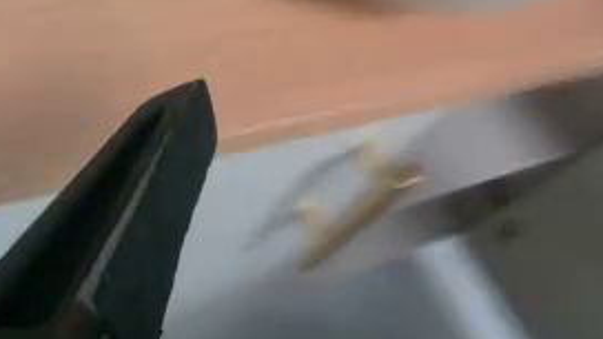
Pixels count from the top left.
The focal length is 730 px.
Which is the far one, the spot at pixel column 595, row 266 or the spot at pixel column 291, row 43?
A. the spot at pixel column 291, row 43 B. the spot at pixel column 595, row 266
Answer: B
which of the spot at pixel column 400, row 331 and the spot at pixel column 45, row 145 does the camera see from farther away
A. the spot at pixel column 400, row 331 B. the spot at pixel column 45, row 145
Answer: A
How far from the camera would you say the spot at pixel column 269, row 103 is?
A. 14.0 cm B. 23.5 cm
Answer: B
how far is the spot at pixel column 400, row 331 from the spot at pixel column 269, row 103 in real life
A. 90.0 cm B. 23.5 cm C. 46.0 cm
Answer: A
